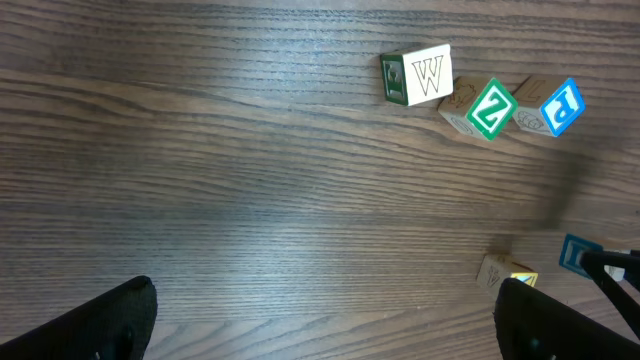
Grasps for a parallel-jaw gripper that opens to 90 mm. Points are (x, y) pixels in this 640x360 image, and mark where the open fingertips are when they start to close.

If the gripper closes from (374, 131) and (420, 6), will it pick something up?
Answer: Yes

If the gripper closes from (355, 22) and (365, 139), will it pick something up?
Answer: No

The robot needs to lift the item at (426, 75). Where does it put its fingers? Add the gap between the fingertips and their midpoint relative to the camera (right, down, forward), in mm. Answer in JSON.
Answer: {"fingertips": [[398, 12], [405, 130]], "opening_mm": 72, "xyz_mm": [51, -67, 205]}

